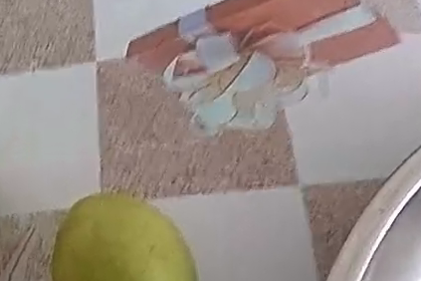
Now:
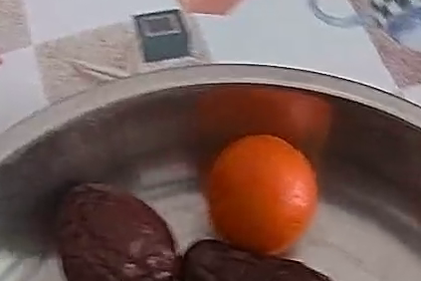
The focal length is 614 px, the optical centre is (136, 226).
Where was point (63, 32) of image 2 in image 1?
out of view
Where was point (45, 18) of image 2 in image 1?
out of view
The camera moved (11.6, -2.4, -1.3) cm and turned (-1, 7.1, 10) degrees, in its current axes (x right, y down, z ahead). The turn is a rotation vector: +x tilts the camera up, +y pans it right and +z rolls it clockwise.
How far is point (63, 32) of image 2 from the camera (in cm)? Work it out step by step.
In image 1: out of view, so can't triangulate
Depth ~ 24.1 cm
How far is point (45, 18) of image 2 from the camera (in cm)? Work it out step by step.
In image 1: out of view, so can't triangulate
Depth ~ 24.4 cm
